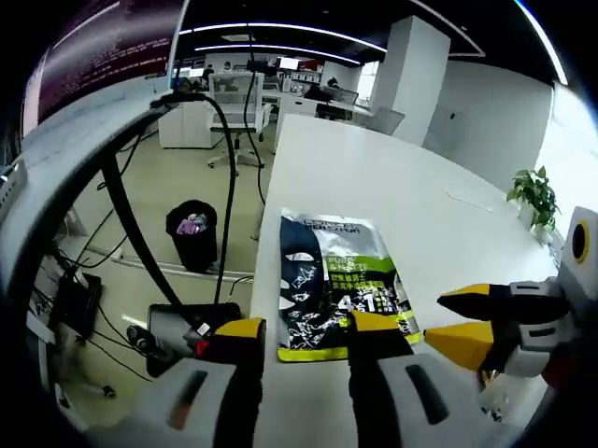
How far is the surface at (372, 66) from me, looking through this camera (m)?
3.535 m

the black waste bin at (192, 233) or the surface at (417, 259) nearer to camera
The surface at (417, 259)

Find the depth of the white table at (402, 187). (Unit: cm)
36.6 cm

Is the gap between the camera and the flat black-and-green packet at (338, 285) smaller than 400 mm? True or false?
True

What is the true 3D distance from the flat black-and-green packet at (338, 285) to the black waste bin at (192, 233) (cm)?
86.6 cm

